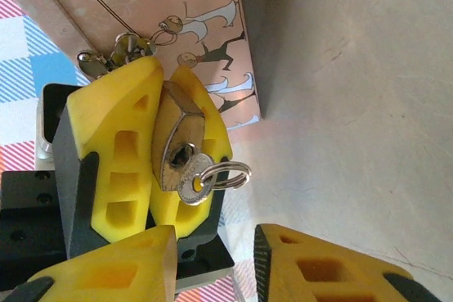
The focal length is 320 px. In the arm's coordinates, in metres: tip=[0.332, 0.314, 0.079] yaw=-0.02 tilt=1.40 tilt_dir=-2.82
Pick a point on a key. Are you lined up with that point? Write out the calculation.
Key: at (195, 187)
Where the gripper would land if lowered straight down: (417, 202)
Gap right in the picture ≈ -0.023 m
Gap up in the picture ≈ -0.005 m (as if seen from straight overhead; perspective puts the point's pixel above the landing spot)
Picture right, in the arm's axes = (cos(yaw), sin(yaw)) = (cos(-0.02), sin(-0.02)) = (1.000, -0.020)
Picture up, in the arm's axes = (-sin(yaw), cos(yaw)) = (0.020, 1.000)
Move = gap right × picture right + gap up × picture up = -0.023 × (1.000, -0.020) + (-0.005) × (0.020, 1.000) = (-0.023, -0.005) m
Target = tip + move = (0.332, 0.314) + (-0.023, -0.005) = (0.309, 0.309) m
Distance to move = √((-0.023)² + (-0.005)²) = 0.024 m
Lined up (within 0.02 m)? 0.024 ≥ 0.02, so no
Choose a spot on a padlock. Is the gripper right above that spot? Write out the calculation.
Padlock: at (172, 132)
Where the gripper would land if lowered straight down: (417, 202)
Gap right in the picture ≈ -0.029 m
Gap up in the picture ≈ 0.017 m
Picture right, in the arm's axes = (cos(yaw), sin(yaw)) = (cos(-0.02), sin(-0.02)) = (1.000, -0.020)
Picture up, in the arm's axes = (-sin(yaw), cos(yaw)) = (0.020, 1.000)
Move = gap right × picture right + gap up × picture up = -0.029 × (1.000, -0.020) + 0.017 × (0.020, 1.000) = (-0.029, 0.018) m
Target = tip + move = (0.332, 0.314) + (-0.029, 0.018) = (0.303, 0.332) m
Distance to move = √((-0.029)² + 0.018²) = 0.034 m
Lined up (within 0.02 m)? 0.034 ≥ 0.02, so no
